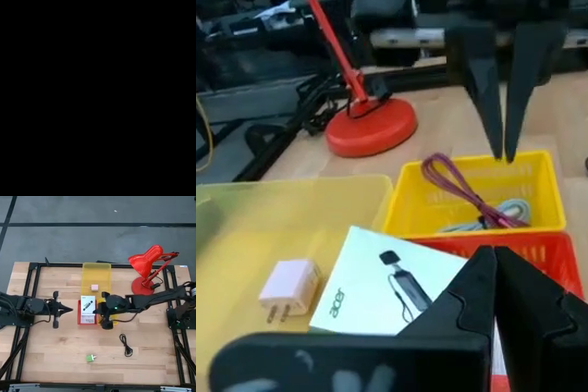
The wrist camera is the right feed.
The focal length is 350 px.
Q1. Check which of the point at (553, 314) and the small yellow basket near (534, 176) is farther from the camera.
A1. The small yellow basket near (534, 176).

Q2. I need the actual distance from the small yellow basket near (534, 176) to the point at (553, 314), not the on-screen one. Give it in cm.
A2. I get 31.6 cm.

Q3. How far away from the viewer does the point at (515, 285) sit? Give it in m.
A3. Around 0.073 m.

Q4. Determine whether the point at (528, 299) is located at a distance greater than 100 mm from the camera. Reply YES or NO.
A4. NO

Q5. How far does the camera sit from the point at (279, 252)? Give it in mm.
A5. Estimated at 410 mm.

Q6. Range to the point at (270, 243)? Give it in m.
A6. Roughly 0.429 m from the viewpoint.

